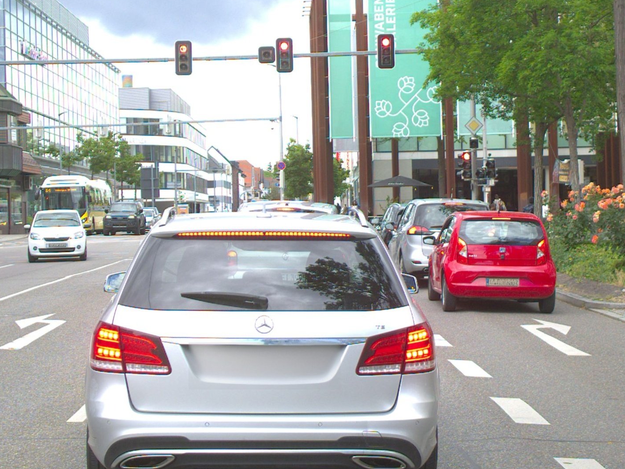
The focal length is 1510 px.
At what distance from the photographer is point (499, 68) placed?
36270mm

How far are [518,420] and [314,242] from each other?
151 inches

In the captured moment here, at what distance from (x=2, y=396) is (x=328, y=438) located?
5.77 m

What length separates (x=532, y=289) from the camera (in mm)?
21417

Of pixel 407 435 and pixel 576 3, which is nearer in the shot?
pixel 407 435

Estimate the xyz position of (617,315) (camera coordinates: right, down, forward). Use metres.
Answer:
(4.31, 1.14, 21.42)

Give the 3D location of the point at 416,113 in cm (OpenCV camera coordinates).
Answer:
(520, -602, 7588)

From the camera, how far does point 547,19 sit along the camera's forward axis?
34748 mm

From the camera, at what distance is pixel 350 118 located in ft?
249

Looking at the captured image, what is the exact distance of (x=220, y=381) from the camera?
6.99 m

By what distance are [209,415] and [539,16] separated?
108 ft

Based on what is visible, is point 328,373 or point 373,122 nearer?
point 328,373

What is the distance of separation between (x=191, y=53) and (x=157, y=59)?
1.07 m

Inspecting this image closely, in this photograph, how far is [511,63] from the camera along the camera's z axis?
34551 mm

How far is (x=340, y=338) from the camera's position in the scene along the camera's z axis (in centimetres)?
705

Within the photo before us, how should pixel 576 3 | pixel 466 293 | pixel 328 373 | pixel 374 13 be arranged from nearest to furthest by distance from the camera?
1. pixel 328 373
2. pixel 466 293
3. pixel 576 3
4. pixel 374 13

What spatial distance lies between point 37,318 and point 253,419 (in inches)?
518

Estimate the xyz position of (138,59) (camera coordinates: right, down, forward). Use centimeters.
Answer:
(-530, -529, 4596)

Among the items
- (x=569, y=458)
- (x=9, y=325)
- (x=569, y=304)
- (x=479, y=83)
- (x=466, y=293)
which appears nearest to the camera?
(x=569, y=458)

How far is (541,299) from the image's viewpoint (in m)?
21.8

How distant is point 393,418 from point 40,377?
6.82 meters

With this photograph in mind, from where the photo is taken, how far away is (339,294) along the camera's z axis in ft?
23.4

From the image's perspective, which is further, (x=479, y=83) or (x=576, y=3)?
(x=479, y=83)
